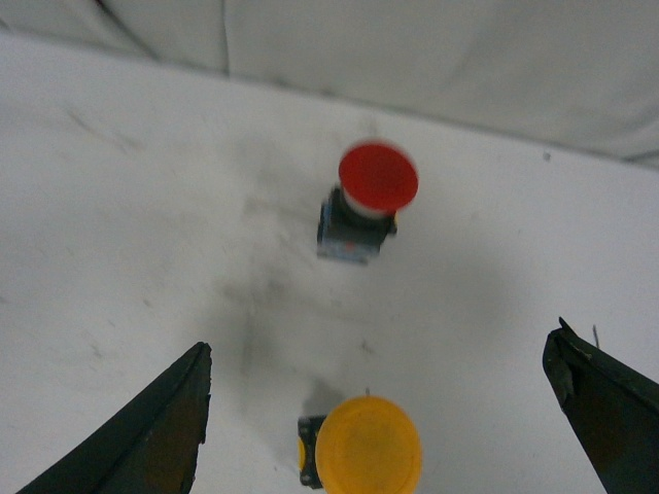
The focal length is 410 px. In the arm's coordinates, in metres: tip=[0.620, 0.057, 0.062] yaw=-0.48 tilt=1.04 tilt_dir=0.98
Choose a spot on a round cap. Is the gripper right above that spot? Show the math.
Round cap: pixel (368, 446)
Going straight down, the gripper lands at: (295, 410)
Offset right in the picture ≈ 0.016 m
Offset up in the picture ≈ -0.020 m
Picture right, in the arm's axes = (cos(yaw), sin(yaw)) = (cos(-0.48), sin(-0.48)) = (0.887, -0.462)
Picture up, in the arm's axes = (-sin(yaw), cos(yaw)) = (0.462, 0.887)
Move = offset right * picture right + offset up * picture up = 0.016 * (0.887, -0.462) + (-0.020) * (0.462, 0.887) = (0.005, -0.025) m
Goal = tip + move = (0.620, 0.057) + (0.005, -0.025) = (0.625, 0.032) m
Distance to move = sqrt(0.005^2 + (-0.025)^2) = 0.025 m
Lined up (within 0.02 m)? 0.025 >= 0.02, so no
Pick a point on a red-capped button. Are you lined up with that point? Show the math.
Red-capped button: pixel (378, 178)
Going straight down, the gripper lands at: (295, 410)
Offset right in the picture ≈ 0.021 m
Offset up in the picture ≈ 0.089 m
Picture right, in the arm's axes = (cos(yaw), sin(yaw)) = (cos(-0.48), sin(-0.48)) = (0.887, -0.462)
Picture up, in the arm's axes = (-sin(yaw), cos(yaw)) = (0.462, 0.887)
Move = offset right * picture right + offset up * picture up = 0.021 * (0.887, -0.462) + 0.089 * (0.462, 0.887) = (0.060, 0.069) m
Goal = tip + move = (0.620, 0.057) + (0.060, 0.069) = (0.680, 0.126) m
Distance to move = sqrt(0.060^2 + 0.069^2) = 0.091 m
Lined up (within 0.02 m)? 0.091 >= 0.02, so no
